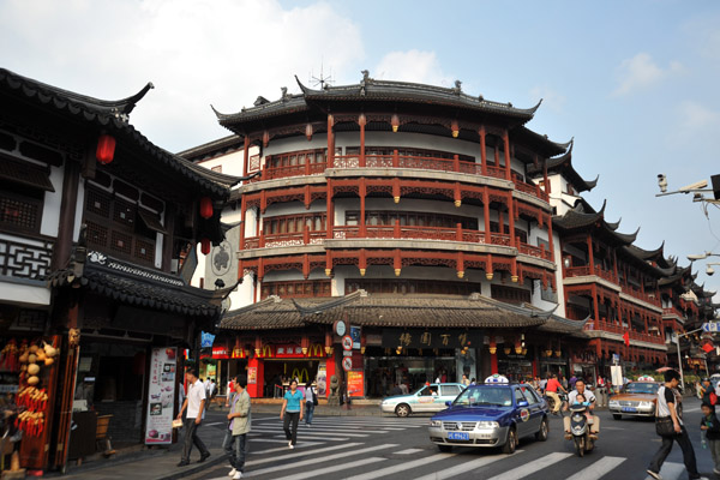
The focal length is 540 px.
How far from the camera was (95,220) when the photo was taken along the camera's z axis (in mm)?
11805

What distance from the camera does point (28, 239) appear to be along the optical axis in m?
9.94

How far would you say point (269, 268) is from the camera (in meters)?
31.2

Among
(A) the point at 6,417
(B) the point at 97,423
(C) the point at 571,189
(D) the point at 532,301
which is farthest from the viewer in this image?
(C) the point at 571,189

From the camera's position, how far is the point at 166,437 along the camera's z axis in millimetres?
12875

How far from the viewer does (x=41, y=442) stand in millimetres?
9625

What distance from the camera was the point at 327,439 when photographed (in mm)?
14992

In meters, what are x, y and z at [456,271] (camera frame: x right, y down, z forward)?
(5.69, 1.87, 31.55)

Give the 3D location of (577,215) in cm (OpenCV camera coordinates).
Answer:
(1664, -188, 4094)

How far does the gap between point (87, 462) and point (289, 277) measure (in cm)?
2109

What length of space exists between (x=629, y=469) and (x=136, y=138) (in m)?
11.5

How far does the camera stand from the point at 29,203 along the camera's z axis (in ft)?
33.6

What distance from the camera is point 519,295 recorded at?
34281 millimetres

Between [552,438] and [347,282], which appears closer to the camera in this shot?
[552,438]

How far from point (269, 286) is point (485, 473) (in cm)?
2397

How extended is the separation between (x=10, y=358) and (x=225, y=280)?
23946 mm

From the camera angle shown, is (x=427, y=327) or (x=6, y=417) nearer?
(x=6, y=417)

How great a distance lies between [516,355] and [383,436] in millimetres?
19070

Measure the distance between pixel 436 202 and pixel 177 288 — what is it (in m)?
21.1

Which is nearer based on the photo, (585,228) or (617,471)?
(617,471)

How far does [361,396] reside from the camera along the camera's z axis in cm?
2780

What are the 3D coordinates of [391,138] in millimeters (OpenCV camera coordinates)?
(1938, -6181, 32656)

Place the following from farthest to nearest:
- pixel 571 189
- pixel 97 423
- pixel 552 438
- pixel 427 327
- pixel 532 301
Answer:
pixel 571 189 → pixel 532 301 → pixel 427 327 → pixel 552 438 → pixel 97 423
